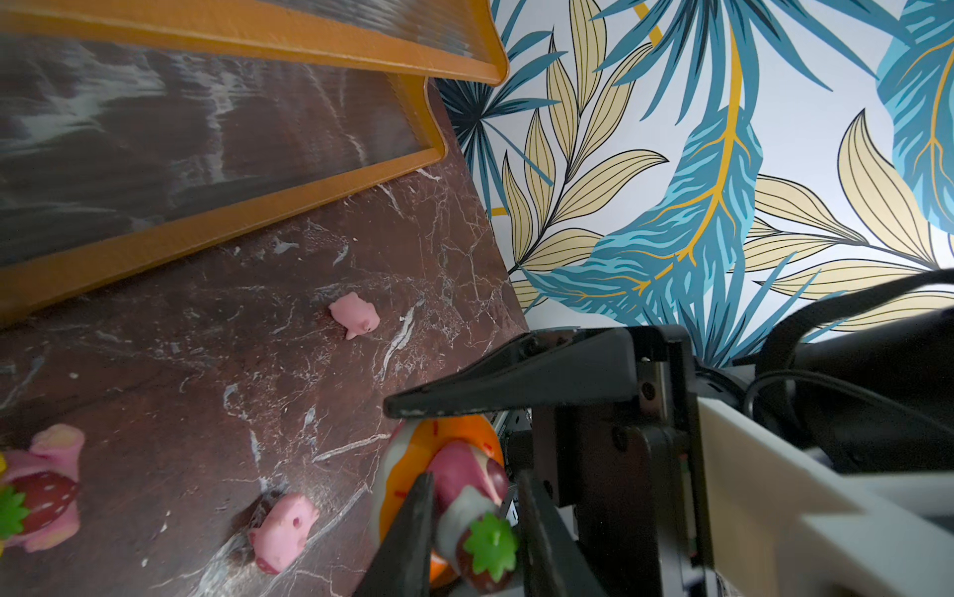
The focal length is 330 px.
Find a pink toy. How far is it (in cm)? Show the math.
Pixel: (279, 540)
Opposite edges: (266, 517), (302, 551)
Span in the image = sqrt((302 - 266)^2 + (551 - 517)^2) = 50 px
Actual span ≈ 3.2 cm
Depth = focal length * actual span / span in the image = 330 * 3.2 / 50 = 21.1 cm
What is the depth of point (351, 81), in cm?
43.4
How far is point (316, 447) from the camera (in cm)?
27.9
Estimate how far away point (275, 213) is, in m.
0.278
